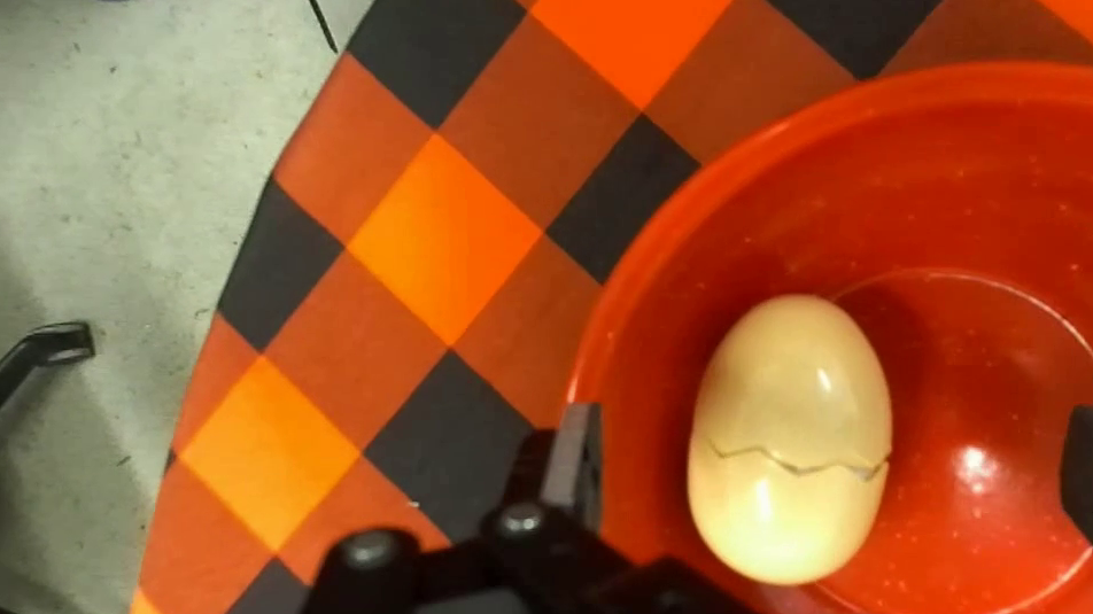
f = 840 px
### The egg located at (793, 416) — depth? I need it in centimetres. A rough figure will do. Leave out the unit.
17

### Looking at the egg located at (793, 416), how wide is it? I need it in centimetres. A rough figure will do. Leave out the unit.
4

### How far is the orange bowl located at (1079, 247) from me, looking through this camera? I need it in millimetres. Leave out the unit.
184

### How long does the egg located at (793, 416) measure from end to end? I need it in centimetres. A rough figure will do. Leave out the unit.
6

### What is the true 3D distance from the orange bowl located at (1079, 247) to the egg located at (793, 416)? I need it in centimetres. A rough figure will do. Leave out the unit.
8

